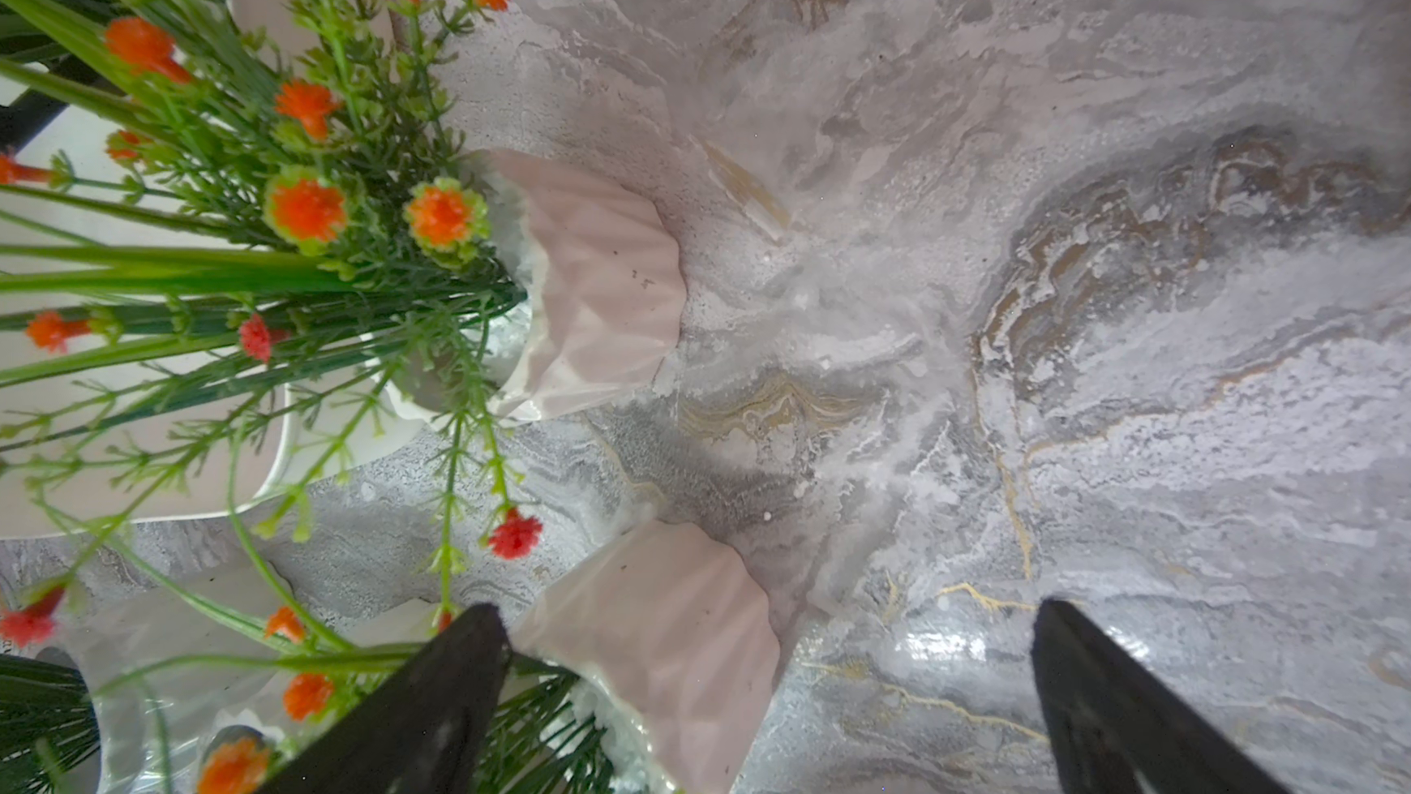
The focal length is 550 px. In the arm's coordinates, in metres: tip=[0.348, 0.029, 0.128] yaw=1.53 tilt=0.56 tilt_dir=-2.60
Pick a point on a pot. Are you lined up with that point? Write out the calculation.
Pot: at (674, 645)
Going straight down, the gripper lands at: (866, 469)
Offset right in the image ≈ -0.051 m
Offset up in the image ≈ -0.043 m
Image right, in the arm's axes = (cos(yaw), sin(yaw)) = (cos(1.53), sin(1.53)) = (0.041, 0.999)
Image up, in the arm's axes = (-sin(yaw), cos(yaw)) = (-0.999, 0.041)
Move = offset right · image right + offset up · image up = -0.051 · (0.041, 0.999) + (-0.043) · (-0.999, 0.041) = (0.041, -0.053) m
Goal = tip + move = (0.348, 0.029) + (0.041, -0.053) = (0.389, -0.024) m
Length of the move = √(0.041² + (-0.053)²) = 0.067 m
Lined up (within 0.02 m)? 0.067 ≥ 0.02, so no
